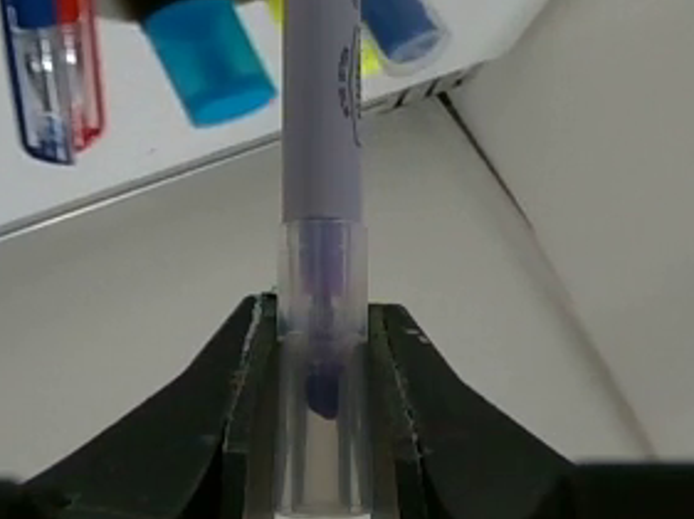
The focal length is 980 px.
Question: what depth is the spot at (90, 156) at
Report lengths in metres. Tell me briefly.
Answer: In this image, the depth of the spot at (90, 156) is roughly 0.544m.

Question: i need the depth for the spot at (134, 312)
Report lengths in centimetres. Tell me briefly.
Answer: In this image, the depth of the spot at (134, 312) is roughly 69.8cm.

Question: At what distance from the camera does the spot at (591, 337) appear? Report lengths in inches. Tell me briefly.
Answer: The spot at (591, 337) has a depth from the camera of 30.5in.

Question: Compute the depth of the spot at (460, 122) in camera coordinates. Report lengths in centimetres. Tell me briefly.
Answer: In this image, the depth of the spot at (460, 122) is roughly 83.0cm.

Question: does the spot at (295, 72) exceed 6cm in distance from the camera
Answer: Yes.

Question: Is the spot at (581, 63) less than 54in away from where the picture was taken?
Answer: Yes.

